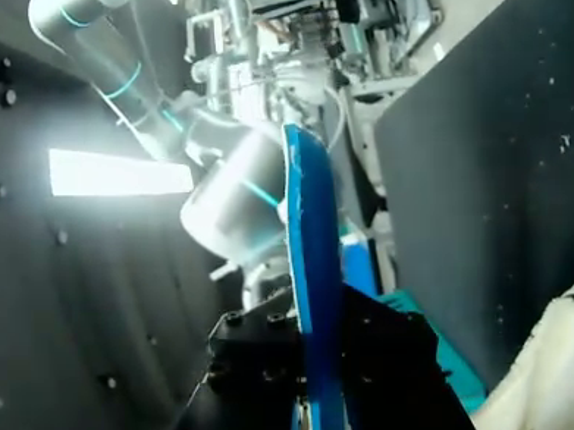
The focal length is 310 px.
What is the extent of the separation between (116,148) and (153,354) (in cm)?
253.9

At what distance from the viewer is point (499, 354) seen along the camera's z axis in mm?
247

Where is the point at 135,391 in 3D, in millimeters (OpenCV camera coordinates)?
(-1808, 2078, 2879)

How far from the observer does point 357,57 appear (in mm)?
2940

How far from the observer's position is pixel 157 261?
168.41 inches

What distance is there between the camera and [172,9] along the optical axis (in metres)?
4.707

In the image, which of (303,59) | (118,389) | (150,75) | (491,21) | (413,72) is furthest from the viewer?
(303,59)

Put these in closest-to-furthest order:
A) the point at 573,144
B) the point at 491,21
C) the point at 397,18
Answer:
1. the point at 573,144
2. the point at 491,21
3. the point at 397,18

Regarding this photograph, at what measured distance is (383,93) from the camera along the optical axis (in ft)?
4.126

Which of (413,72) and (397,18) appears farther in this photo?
(413,72)

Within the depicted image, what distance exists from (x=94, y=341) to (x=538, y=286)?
11.456 feet

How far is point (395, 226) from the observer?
0.653 m

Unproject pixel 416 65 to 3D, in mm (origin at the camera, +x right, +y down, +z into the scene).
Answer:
(906, -1061, 1883)

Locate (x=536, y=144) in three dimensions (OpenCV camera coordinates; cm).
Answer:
(16.4, -4.3, 15.3)

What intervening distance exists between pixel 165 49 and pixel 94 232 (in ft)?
12.767

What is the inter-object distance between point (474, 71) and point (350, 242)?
4.797 ft

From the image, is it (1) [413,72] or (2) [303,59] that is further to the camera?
(2) [303,59]

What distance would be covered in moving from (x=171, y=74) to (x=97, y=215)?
349.3cm

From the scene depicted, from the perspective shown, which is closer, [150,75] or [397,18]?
[150,75]

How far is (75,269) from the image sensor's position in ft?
8.364

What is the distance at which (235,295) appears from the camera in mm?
6587

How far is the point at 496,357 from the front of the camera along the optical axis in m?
0.254

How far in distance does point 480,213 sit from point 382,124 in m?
0.362
